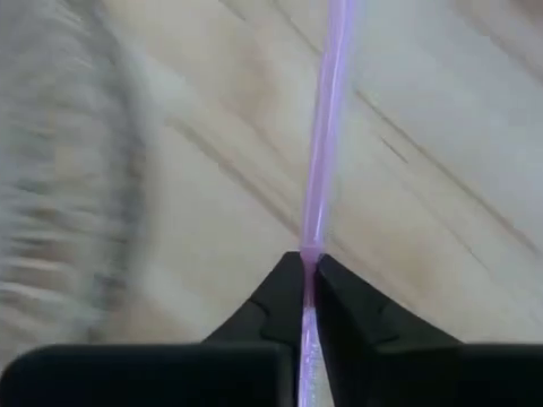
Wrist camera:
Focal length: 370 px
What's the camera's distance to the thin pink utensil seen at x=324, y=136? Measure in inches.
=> around 6.9 in
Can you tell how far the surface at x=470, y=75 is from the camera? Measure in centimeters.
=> around 16.9 cm
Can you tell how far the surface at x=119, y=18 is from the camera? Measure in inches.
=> around 7.4 in
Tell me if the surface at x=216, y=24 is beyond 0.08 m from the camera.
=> yes
